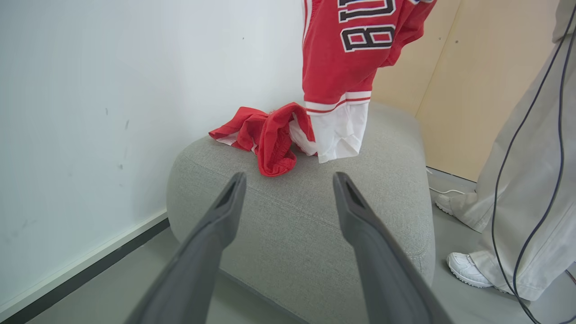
Which is nearer in depth, the tan panel near (486, 81) or the seat near (315, 225)? Answer in JSON.
Answer:
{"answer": "seat"}
Compute the depth of the point at (443, 204) in camera coordinates. Measure in inches. Answer in JSON.
Answer:
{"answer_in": 39.0}
What's the depth to the point at (152, 14) (inches)? Answer in JSON.
Answer:
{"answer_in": 16.7}
